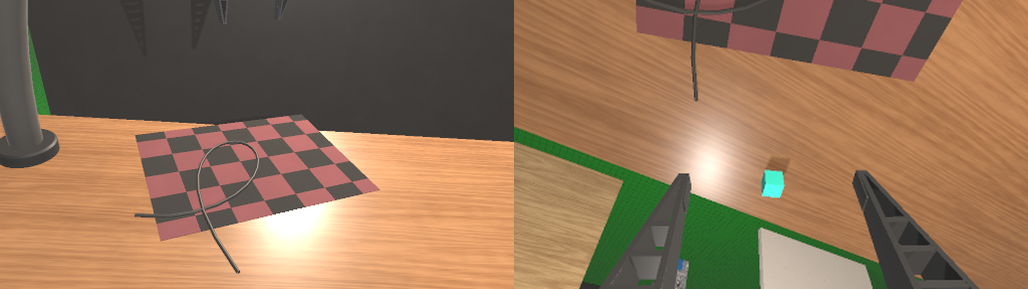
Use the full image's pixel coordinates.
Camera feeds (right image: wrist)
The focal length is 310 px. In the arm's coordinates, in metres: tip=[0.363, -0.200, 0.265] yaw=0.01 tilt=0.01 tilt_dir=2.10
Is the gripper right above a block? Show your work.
Block: at (772, 184)
Spot straight below the gripper: (755, 4)
Error right in the image ≈ 0.026 m
Error up in the image ≈ -0.263 m
Image right, in the arm's axes = (cos(yaw), sin(yaw)) = (cos(0.01), sin(0.01)) = (1.000, 0.010)
Image up, in the arm's axes = (-sin(yaw), cos(yaw)) = (-0.010, 1.000)
Move = error right · image right + error up · image up = 0.026 · (1.000, 0.010) + (-0.263) · (-0.010, 1.000) = (0.029, -0.263) m
Goal = tip + move = (0.363, -0.200) + (0.029, -0.263) = (0.392, -0.463) m
Distance to move = √(0.029² + (-0.263)²) = 0.265 m
Lined up (within 0.02 m)? 0.265 ≥ 0.02, so no
